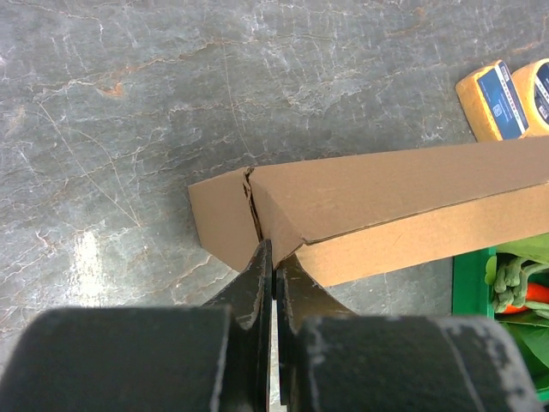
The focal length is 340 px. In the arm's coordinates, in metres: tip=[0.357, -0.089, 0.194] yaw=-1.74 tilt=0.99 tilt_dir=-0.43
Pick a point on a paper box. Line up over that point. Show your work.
Paper box: pixel (357, 216)
Where the gripper would land: (230, 244)
Error right in the picture ≈ 0.037 m
Error up in the picture ≈ 0.015 m
Picture right, in the arm's axes = (cos(yaw), sin(yaw)) = (cos(-1.74), sin(-1.74)) = (-0.168, -0.986)
Picture up, in the arm's axes = (-sin(yaw), cos(yaw)) = (0.986, -0.168)
Move = error right · picture right + error up · picture up = 0.037 · (-0.168, -0.986) + 0.015 · (0.986, -0.168) = (0.009, -0.039) m
Goal = tip + move = (0.357, -0.089) + (0.009, -0.039) = (0.366, -0.128) m
Distance to move = √(0.009² + (-0.039)²) = 0.040 m
Lined up before moving (within 0.02 m)? 0.040 ≥ 0.02, so no
